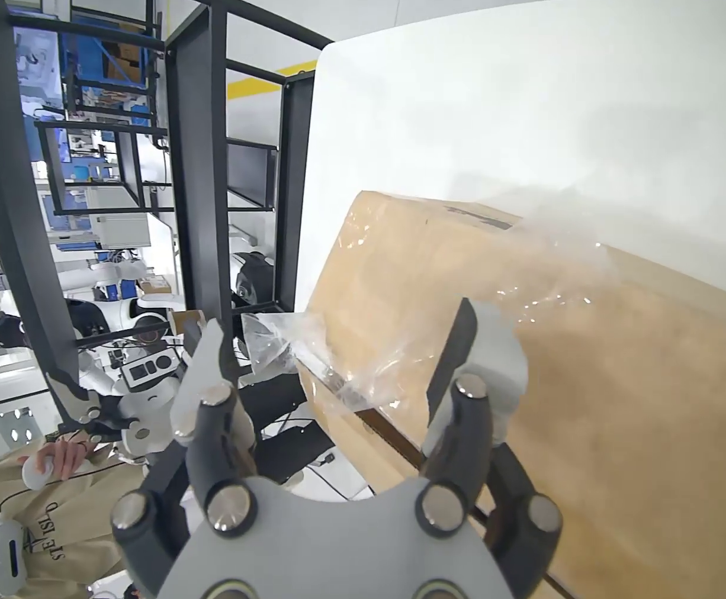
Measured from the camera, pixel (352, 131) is forty-two centimetres away.
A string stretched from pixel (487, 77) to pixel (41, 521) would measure one hundred fourteen centimetres.
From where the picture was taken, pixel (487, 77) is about twenty-eight centimetres away.
